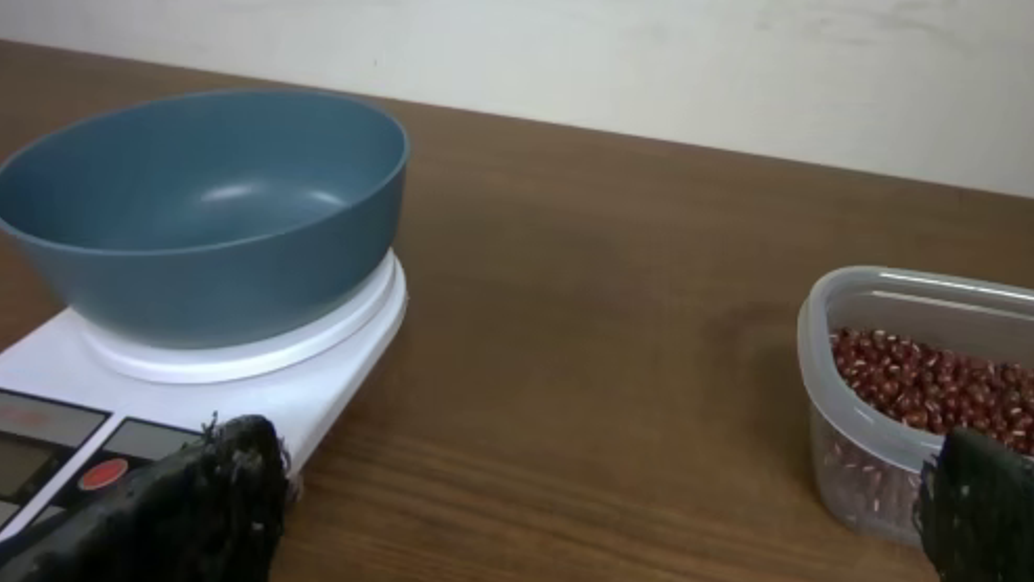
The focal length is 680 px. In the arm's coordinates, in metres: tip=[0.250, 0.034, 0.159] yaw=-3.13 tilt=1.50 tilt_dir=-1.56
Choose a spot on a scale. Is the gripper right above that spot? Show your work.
Scale: at (86, 400)
Where the gripper would land: below the image
Error right in the image ≈ -0.212 m
Error up in the image ≈ 0.140 m
Image right, in the arm's axes = (cos(yaw), sin(yaw)) = (cos(-3.13), sin(-3.13)) = (-1.000, -0.012)
Image up, in the arm's axes = (-sin(yaw), cos(yaw)) = (0.012, -1.000)
Move = error right · image right + error up · image up = -0.212 · (-1.000, -0.012) + 0.140 · (0.012, -1.000) = (0.214, -0.137) m
Target = tip + move = (0.250, 0.034) + (0.214, -0.137) = (0.464, -0.103) m
Length of the move = √(0.214² + (-0.137)²) = 0.254 m
Lined up (within 0.02 m)? 0.254 ≥ 0.02, so no
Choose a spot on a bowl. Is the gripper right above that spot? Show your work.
Bowl: at (197, 210)
Where the gripper would land: below the image
Error right in the image ≈ -0.222 m
Error up in the image ≈ 0.256 m
Image right, in the arm's axes = (cos(yaw), sin(yaw)) = (cos(-3.13), sin(-3.13)) = (-1.000, -0.012)
Image up, in the arm's axes = (-sin(yaw), cos(yaw)) = (0.012, -1.000)
Move = error right · image right + error up · image up = -0.222 · (-1.000, -0.012) + 0.256 · (0.012, -1.000) = (0.225, -0.253) m
Target = tip + move = (0.250, 0.034) + (0.225, -0.253) = (0.475, -0.219) m
Length of the move = √(0.225² + (-0.253)²) = 0.339 m
Lined up (within 0.02 m)? 0.339 ≥ 0.02, so no
